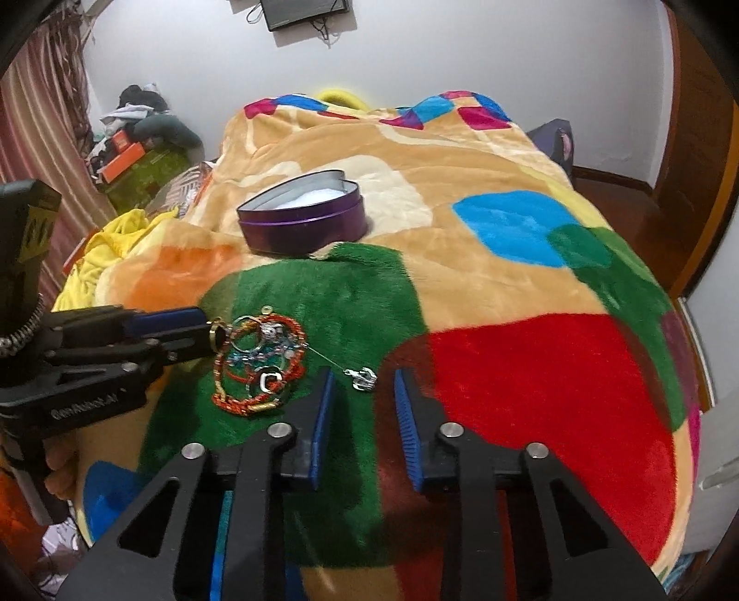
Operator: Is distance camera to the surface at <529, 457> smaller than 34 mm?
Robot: no
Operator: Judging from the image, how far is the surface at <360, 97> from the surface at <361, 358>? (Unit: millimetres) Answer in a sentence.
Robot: My estimate is 1488 mm.
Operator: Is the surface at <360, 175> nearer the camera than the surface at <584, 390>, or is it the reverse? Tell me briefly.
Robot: Looks like the surface at <584, 390>.
